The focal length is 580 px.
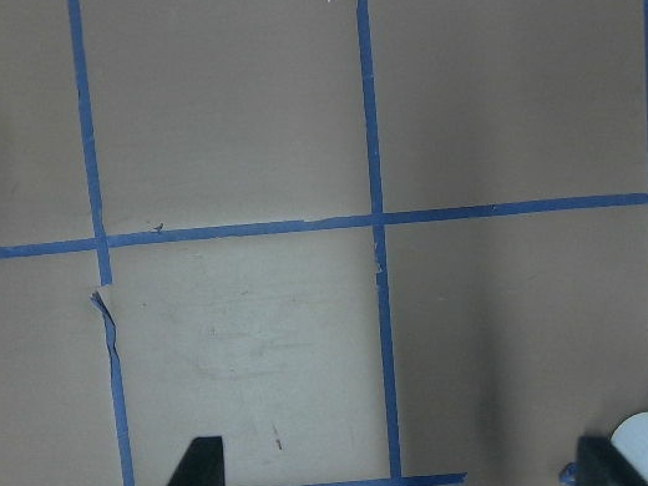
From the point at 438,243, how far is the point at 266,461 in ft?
0.821

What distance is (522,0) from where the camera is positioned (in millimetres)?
480

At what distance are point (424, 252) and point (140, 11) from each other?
31.6 cm

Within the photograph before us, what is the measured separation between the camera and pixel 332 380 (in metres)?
0.516

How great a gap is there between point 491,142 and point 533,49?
8.6 cm

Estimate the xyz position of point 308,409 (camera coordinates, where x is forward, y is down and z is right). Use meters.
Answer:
(0.519, 0.149, -0.014)

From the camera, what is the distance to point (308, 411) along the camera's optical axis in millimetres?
520

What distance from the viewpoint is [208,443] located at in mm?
142

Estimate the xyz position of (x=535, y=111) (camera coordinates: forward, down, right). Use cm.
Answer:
(48.8, -11.3, 18.1)

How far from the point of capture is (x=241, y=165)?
0.503m

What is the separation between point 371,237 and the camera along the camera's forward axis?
50.4 centimetres

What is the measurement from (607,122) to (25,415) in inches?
22.62

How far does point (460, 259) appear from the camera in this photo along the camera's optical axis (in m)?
0.502

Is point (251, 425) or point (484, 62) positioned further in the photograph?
point (251, 425)

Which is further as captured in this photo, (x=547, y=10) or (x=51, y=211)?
(x=51, y=211)

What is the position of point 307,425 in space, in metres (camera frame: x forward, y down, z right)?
(0.521, 0.164, -0.015)

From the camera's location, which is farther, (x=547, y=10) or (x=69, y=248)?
(x=69, y=248)

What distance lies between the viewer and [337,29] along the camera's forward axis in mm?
489

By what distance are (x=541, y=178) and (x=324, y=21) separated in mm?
229

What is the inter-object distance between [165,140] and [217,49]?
89 mm

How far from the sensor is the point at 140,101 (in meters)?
0.501
